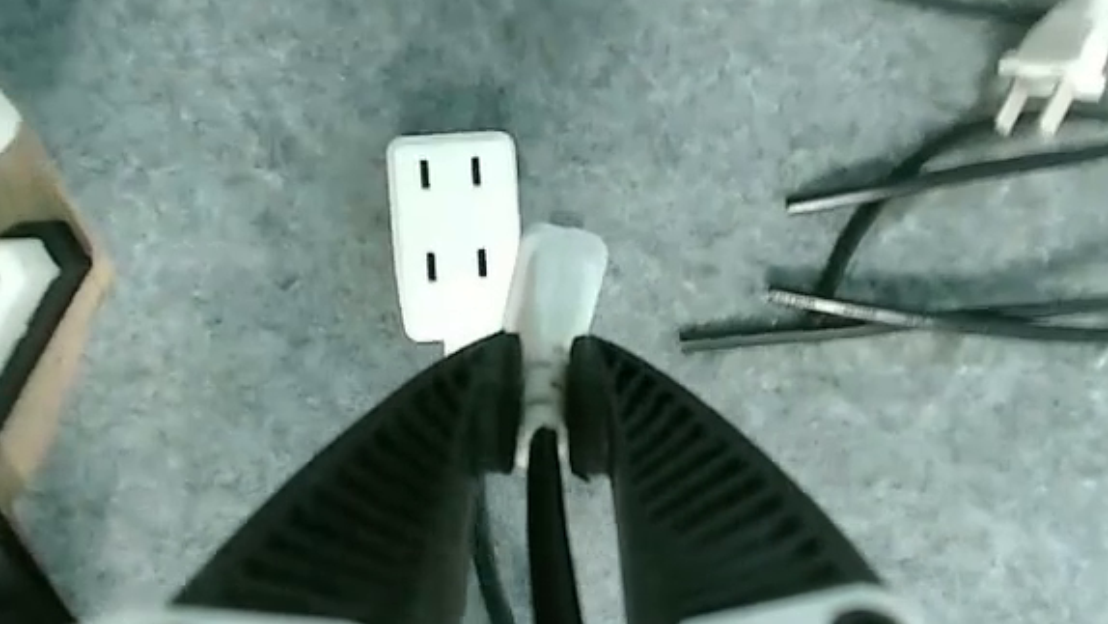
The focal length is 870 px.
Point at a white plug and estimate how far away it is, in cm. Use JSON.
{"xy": [554, 277], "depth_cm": 13.3}
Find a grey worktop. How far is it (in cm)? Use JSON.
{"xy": [201, 12], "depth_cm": 21.4}
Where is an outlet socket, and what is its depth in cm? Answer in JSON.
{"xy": [452, 225], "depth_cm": 20.4}
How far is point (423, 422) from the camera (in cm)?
10.4
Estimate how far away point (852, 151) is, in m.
0.23
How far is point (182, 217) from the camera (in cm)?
21.4
